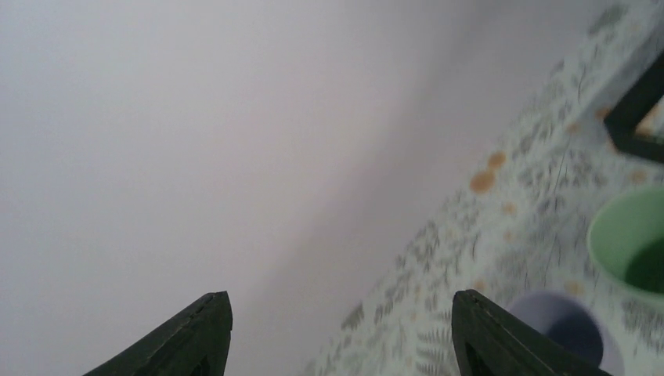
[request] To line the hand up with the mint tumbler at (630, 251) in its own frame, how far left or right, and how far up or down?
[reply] Right: 25.5 cm; down: 10.3 cm
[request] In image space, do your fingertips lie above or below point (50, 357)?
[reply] Above
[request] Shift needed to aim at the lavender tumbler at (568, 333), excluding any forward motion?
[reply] Right: 22.5 cm; down: 19.6 cm
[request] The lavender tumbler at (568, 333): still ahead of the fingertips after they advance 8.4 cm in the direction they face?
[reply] Yes
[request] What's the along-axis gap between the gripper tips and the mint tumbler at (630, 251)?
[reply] About 17.4 cm
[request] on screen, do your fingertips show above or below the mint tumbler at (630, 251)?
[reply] Below
